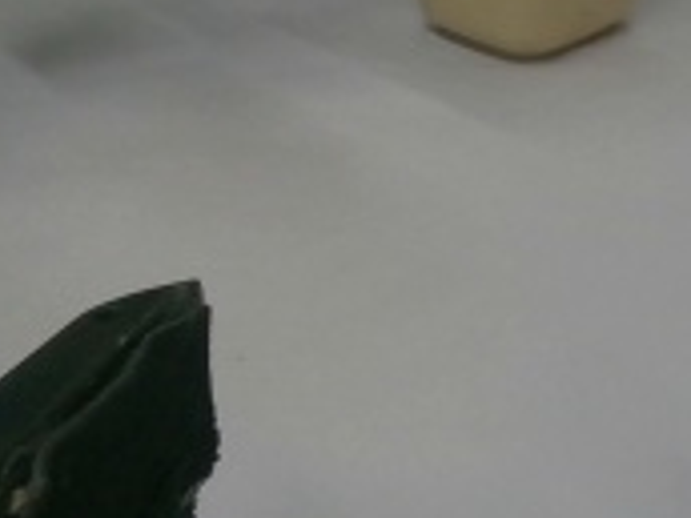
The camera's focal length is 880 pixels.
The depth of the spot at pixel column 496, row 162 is 31.0 cm.
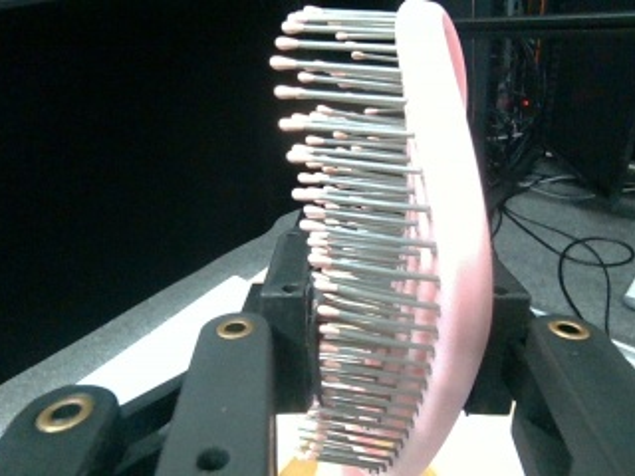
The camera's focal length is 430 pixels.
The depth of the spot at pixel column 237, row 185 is 129.9 cm.
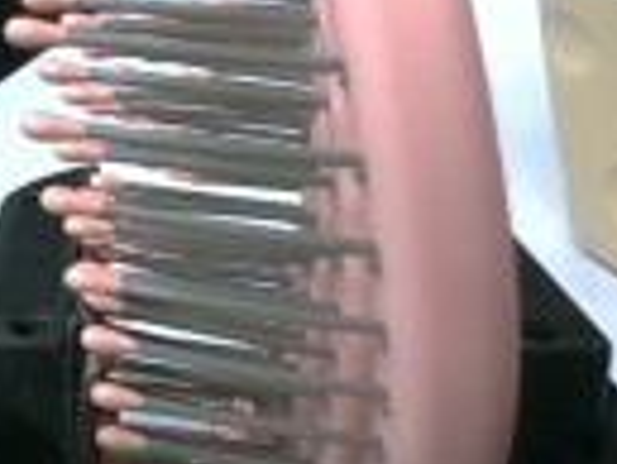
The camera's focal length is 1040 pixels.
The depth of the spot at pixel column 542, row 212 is 35.9 cm.
